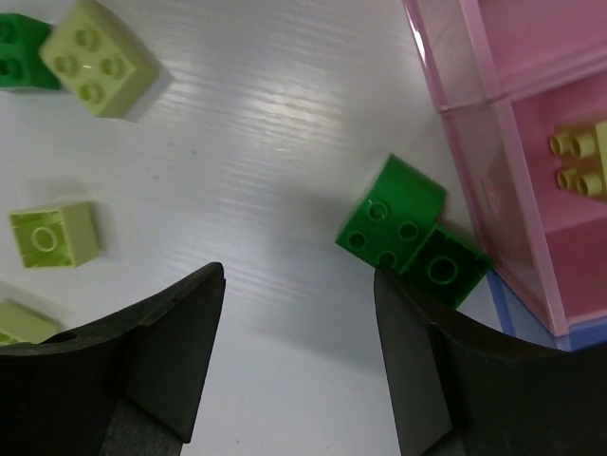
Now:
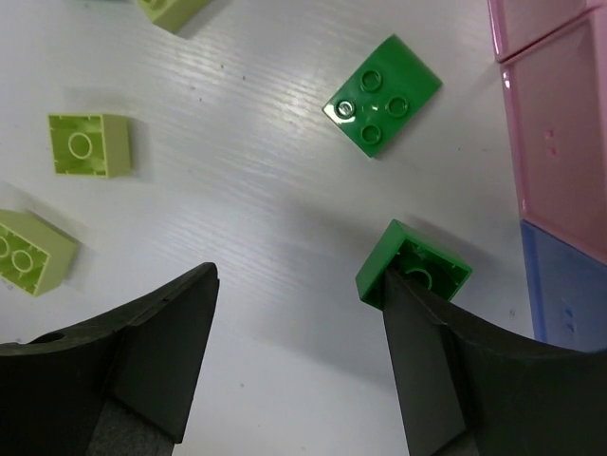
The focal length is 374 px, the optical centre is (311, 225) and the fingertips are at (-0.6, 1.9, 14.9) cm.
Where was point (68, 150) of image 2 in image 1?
[33, 245]
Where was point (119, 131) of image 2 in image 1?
[81, 219]
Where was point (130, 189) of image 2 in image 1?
[101, 269]
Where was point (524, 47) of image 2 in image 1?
[454, 107]
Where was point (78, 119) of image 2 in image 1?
[38, 214]
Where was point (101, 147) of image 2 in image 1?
[64, 238]
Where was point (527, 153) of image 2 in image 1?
[478, 198]
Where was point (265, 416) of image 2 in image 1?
out of view
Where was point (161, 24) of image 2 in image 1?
[105, 115]
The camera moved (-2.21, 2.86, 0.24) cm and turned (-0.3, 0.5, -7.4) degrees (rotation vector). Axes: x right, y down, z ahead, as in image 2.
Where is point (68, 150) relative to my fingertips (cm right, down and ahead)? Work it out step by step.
Match in image 1: (33, 245)
Lens distortion: small
Corrected for the turn = (33, 245) rotated by (0.3, -0.5, 7.4) degrees = (28, 207)
Shift in y = 207 - 150 = 57 px
Pixels from centre = 207 - 225 = -18 px
Depth = (focal length × move down - pixels from centre × move ahead) / shift = (374 × 2.86 - (-18) × 0.24) / 57 = (1069.64 - (-4.32)) / 57 = 1073.96 / 57 = 18.8 cm
Right of the camera ≈ -12.4 cm
Down from the camera ≈ -3.8 cm
From the fingertips = (right, down, depth) - fingertips = (-12.4, -3.8, 18.8) - (-0.6, 1.9, 14.9) = (-11.8, -5.7, 3.9) cm
If I closed now, would that point be between the fingertips? no
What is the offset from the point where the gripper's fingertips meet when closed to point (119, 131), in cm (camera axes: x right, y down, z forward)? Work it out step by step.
Match in image 1: (81, 219)
Lens distortion: small
Corrected for the turn = (81, 219) rotated by (0.3, -0.5, 7.4) degrees = (79, 187)
Shift in y = 187 - 131 = 56 px
Pixels from centre = 187 - 225 = -38 px
Depth = (focal length × move down - pixels from centre × move ahead) / shift = (374 × 2.86 - (-38) × 0.24) / 56 = (1069.64 - (-9.12)) / 56 = 1078.76 / 56 = 19.3 cm
Right of the camera ≈ -10.1 cm
Down from the camera ≈ -4.9 cm
From the fingertips = (right, down, depth) - fingertips = (-10.1, -4.9, 19.3) - (-0.6, 1.9, 14.9) = (-9.5, -6.8, 4.4) cm
If I closed now, would that point be between the fingertips? no
